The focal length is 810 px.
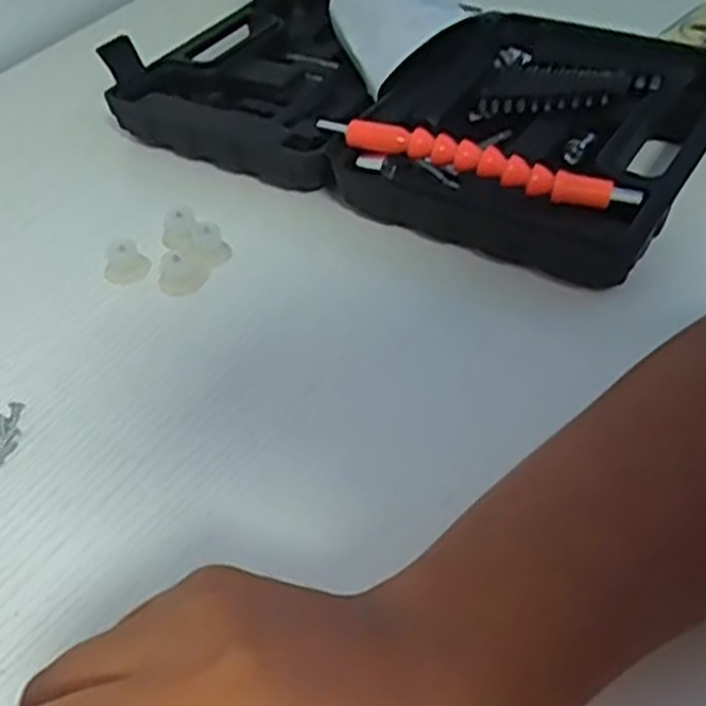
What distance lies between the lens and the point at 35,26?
3.447ft

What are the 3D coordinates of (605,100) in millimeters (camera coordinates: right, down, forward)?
(142, -142, 473)

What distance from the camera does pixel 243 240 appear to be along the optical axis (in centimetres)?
44.7

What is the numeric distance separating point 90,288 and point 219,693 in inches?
12.35

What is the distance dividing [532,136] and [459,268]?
0.126 meters

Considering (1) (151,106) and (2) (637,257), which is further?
(1) (151,106)

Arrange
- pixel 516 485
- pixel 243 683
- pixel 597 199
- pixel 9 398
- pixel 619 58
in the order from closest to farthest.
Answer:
pixel 243 683 < pixel 516 485 < pixel 9 398 < pixel 597 199 < pixel 619 58

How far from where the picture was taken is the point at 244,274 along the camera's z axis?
429 millimetres

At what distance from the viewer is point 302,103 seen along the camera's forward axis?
1.735ft

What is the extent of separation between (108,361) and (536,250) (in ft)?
0.706

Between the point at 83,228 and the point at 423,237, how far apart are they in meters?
0.194

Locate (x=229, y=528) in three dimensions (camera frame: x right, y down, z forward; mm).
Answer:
(-49, 70, 319)

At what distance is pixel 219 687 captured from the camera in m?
0.151

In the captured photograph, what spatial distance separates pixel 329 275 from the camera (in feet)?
1.392

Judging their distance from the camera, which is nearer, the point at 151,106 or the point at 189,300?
the point at 189,300

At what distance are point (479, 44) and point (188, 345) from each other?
30.2 cm

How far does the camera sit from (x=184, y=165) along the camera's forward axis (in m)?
0.505

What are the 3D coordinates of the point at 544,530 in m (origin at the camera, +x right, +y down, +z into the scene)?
(0.052, 0.048, 0.224)

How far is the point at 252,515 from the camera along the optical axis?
0.324 meters

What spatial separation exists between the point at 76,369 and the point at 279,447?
11.2cm

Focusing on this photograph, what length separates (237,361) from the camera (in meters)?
0.383

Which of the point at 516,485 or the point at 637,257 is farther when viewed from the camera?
the point at 637,257

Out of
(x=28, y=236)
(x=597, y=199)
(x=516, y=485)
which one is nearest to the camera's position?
(x=516, y=485)
